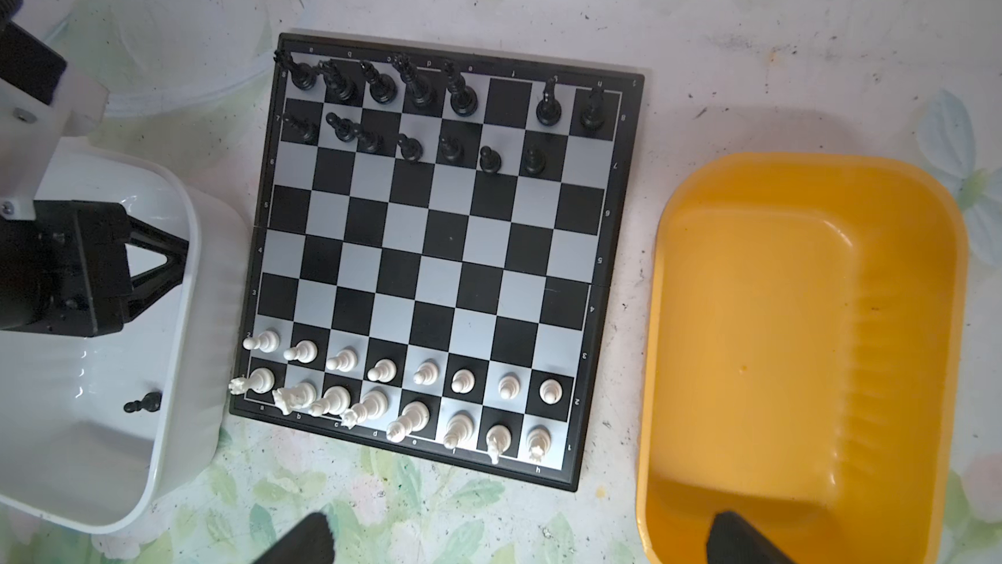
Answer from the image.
Q1. Suppose the image is cut down the middle and the two halves trade places. Would the part of the yellow tray at (809, 298) then sit in the right-hand half?
A1. no

Q2. Looking at this photo directly, which side of the picture is the yellow tray at (809, 298) on, right or left?
A2. right

